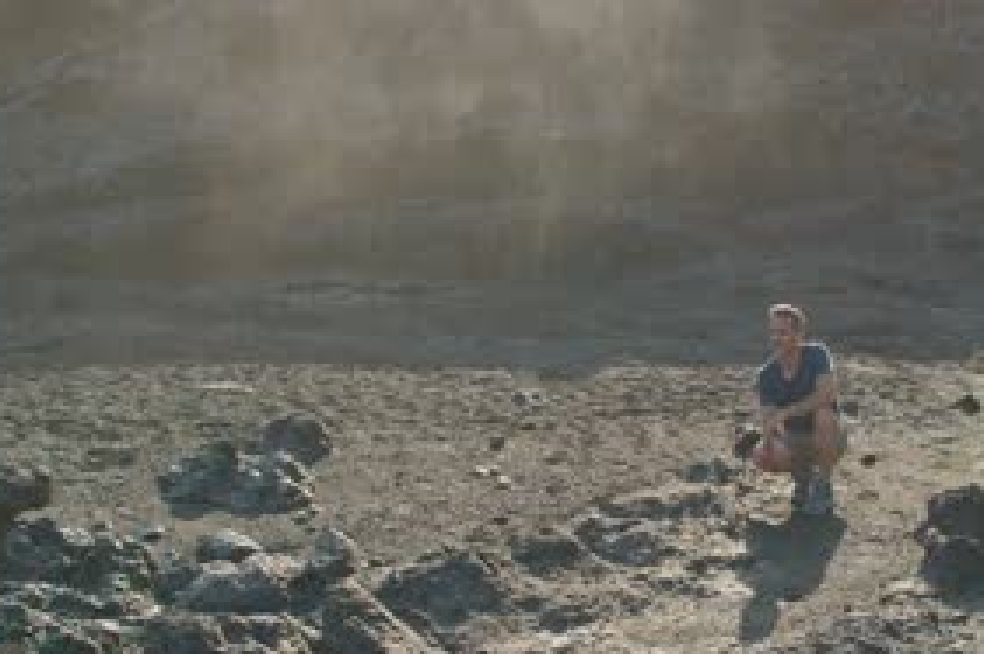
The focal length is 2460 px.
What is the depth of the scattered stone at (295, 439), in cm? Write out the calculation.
Opposite edges: (262, 427), (331, 451)
Real span ≈ 37.4 cm
Span in pixels = √((331 − 262)² + (451 − 427)²) = 73 px
Distance = focal length × real span ÷ span in pixels = 2460 × 37.4 ÷ 73 = 1260.3 cm
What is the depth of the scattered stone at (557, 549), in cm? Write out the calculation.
Opposite edges: (513, 558), (583, 544)
Real span ≈ 30.4 cm
Span in pixels = √((583 − 513)² + (558 − 544)²) = 71 px
Distance = focal length × real span ÷ span in pixels = 2460 × 30.4 ÷ 71 = 1053.3 cm
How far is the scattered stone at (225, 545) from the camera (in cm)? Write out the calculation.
Opposite edges: (194, 547), (263, 546)
Real span ≈ 29.3 cm
Span in pixels = √((263 − 194)² + (547 − 546)²) = 69 px
Distance = focal length × real span ÷ span in pixels = 2460 × 29.3 ÷ 69 = 1044.6 cm
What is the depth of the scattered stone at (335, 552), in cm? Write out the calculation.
Opposite edges: (308, 559), (363, 560)
Real span ≈ 22.4 cm
Span in pixels = √((363 − 308)² + (560 − 559)²) = 55 px
Distance = focal length × real span ÷ span in pixels = 2460 × 22.4 ÷ 55 = 1001.9 cm
